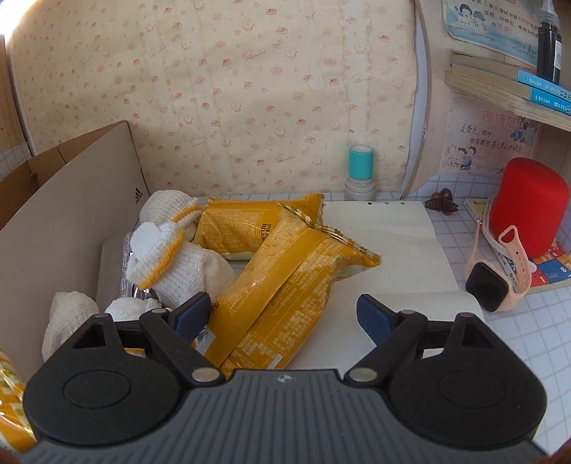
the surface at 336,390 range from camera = 5.1cm
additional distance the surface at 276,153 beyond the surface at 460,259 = 8.8cm
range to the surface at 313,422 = 4.2cm
